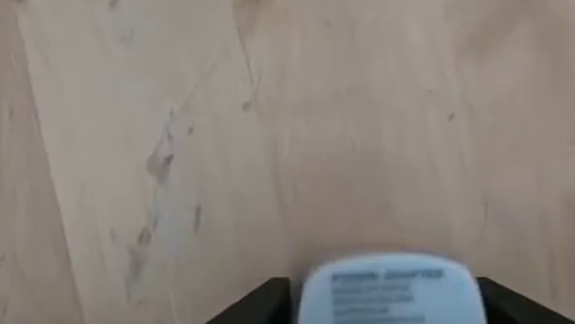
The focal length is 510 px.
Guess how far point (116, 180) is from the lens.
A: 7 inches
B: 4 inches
B
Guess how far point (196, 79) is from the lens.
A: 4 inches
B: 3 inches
A
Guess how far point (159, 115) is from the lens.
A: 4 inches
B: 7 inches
A
